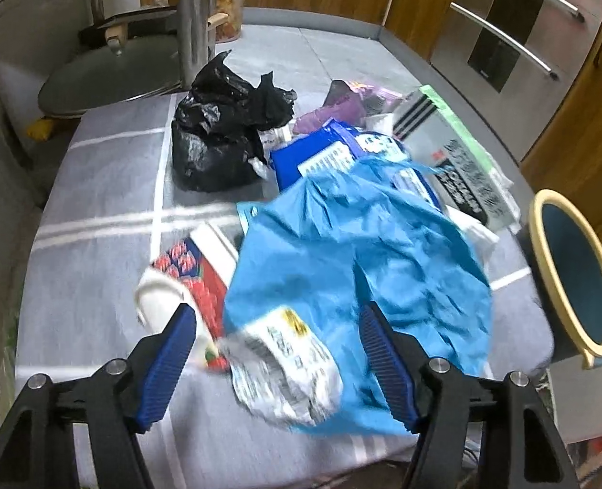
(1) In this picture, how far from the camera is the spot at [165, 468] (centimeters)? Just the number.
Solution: 12.6
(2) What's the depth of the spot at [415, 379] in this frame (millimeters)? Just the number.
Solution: 72
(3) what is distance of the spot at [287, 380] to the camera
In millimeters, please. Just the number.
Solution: 145
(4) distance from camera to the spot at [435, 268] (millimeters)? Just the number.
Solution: 174
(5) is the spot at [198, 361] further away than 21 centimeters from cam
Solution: no
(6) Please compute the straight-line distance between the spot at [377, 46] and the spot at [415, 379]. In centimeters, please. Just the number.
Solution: 157.8
